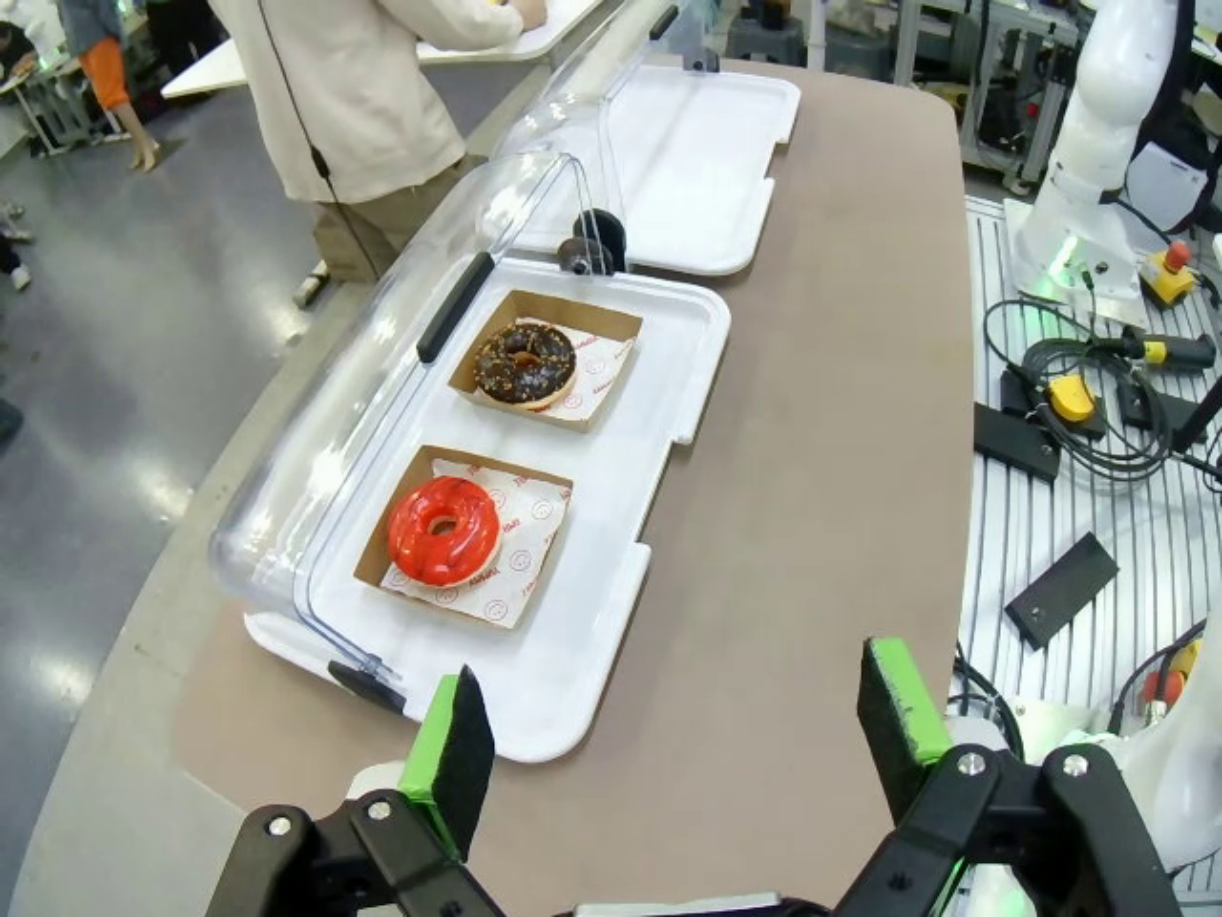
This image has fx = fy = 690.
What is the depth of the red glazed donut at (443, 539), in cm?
55.1
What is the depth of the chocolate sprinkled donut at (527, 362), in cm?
64.1
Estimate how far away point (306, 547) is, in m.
0.375
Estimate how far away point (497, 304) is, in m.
0.670
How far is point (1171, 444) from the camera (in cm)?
60.7
